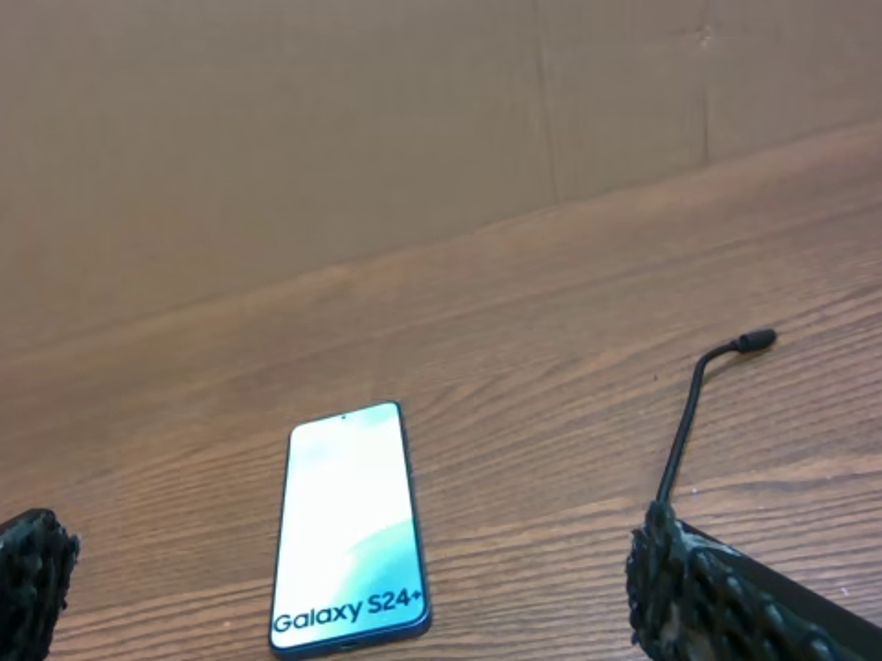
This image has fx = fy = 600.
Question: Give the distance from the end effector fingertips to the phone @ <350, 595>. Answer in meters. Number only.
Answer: 0.199

